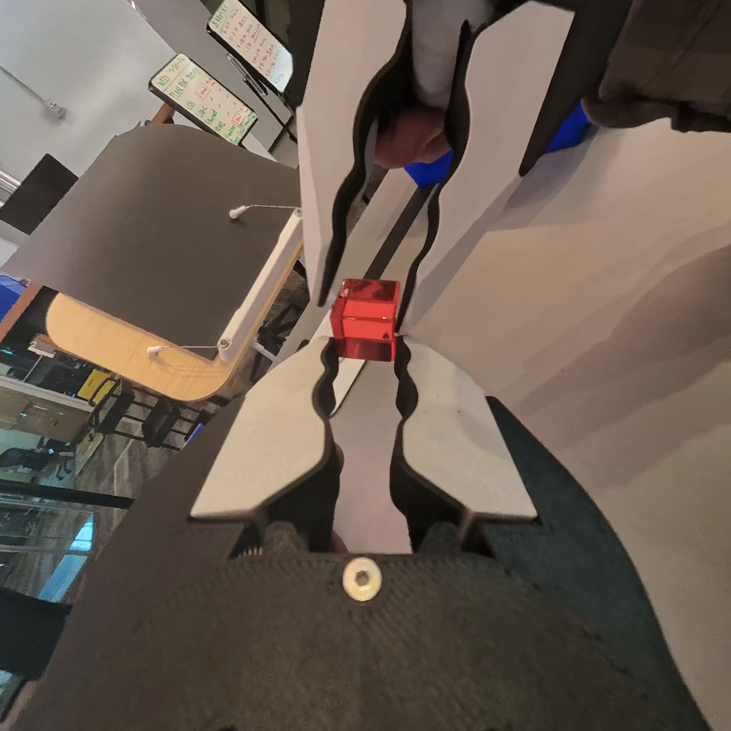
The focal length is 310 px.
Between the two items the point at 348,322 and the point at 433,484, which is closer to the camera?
the point at 433,484

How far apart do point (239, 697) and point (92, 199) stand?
24.86 inches

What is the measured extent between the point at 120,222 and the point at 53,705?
0.522 meters

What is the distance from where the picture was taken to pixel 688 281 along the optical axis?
9.74 inches

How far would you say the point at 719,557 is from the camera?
17.9 centimetres

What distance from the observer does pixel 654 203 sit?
0.956 ft

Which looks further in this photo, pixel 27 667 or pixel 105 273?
pixel 27 667

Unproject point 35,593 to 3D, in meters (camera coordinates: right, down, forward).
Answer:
(-3.232, 2.240, 3.002)

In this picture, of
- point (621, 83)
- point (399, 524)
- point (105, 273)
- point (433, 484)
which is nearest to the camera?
point (433, 484)

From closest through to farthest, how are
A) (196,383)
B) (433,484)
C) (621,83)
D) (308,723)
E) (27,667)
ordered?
(308,723) < (433,484) < (621,83) < (196,383) < (27,667)

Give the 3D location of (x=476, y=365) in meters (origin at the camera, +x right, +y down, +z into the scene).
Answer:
(0.120, 0.001, 0.335)

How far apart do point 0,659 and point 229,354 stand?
3.154 feet

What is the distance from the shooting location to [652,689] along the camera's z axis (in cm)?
4.2

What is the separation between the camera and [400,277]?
1.618 ft

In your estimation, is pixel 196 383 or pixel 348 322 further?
pixel 196 383

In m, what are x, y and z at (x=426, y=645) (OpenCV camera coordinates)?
(0.008, 0.038, 0.042)

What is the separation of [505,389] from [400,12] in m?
0.278

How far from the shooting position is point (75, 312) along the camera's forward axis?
367 mm

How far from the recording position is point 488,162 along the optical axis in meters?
0.097

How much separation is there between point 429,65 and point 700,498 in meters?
0.280

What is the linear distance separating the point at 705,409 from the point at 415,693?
0.921ft

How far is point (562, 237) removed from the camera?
13.31 inches

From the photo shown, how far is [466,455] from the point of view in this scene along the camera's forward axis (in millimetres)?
74
